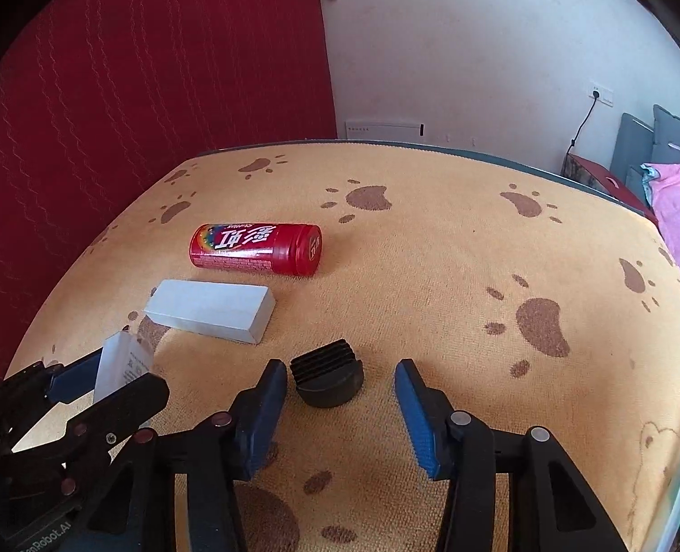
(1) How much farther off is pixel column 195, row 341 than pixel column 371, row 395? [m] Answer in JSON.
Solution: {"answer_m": 0.031}
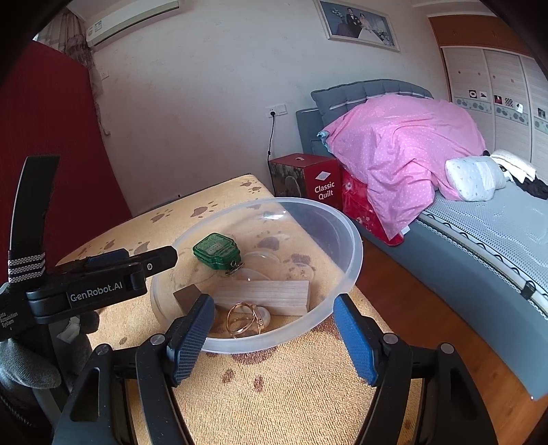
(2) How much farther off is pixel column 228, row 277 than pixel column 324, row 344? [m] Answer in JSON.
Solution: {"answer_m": 0.088}
